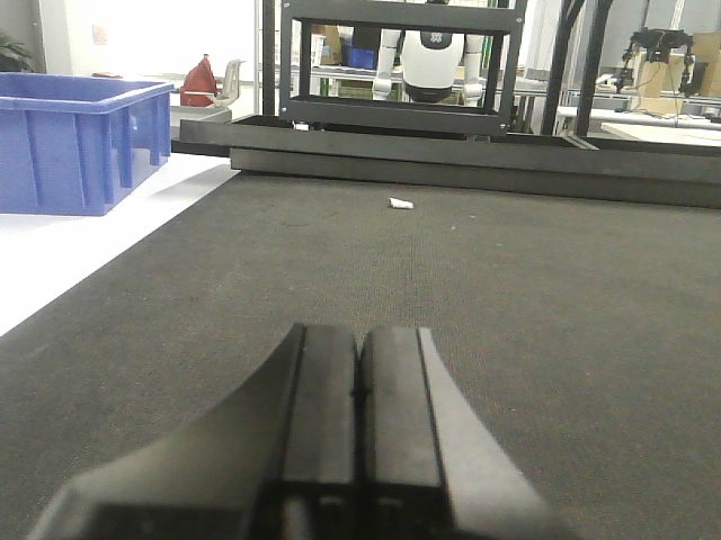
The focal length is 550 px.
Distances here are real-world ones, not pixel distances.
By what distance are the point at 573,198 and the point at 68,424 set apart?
0.817m

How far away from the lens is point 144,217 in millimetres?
822

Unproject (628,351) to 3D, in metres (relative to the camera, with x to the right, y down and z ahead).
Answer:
(0.222, 0.084, 0.443)

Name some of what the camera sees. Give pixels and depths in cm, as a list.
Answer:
- dark tabletop (586,326): 47.8 cm
- small white scrap (402,203): 80.4 cm
- blue plastic bin (79,140): 76.2 cm

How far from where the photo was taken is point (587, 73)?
6.031 ft

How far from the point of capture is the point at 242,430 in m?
0.080

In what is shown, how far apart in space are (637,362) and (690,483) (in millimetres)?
133

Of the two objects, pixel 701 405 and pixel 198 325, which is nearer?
pixel 701 405

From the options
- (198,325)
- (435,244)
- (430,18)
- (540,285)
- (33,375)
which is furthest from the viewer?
(430,18)

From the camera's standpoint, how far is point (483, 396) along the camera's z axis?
36.9 cm

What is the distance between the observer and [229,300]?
0.487 metres

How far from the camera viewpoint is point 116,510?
0.059 metres

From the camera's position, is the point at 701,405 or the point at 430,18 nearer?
the point at 701,405

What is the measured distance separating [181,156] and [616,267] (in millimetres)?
935

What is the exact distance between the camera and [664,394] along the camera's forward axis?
388 mm

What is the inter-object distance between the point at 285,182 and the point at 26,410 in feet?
2.062

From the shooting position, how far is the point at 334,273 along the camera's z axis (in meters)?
0.560

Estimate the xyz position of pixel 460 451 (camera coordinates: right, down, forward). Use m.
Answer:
(0.016, 0.029, 0.078)
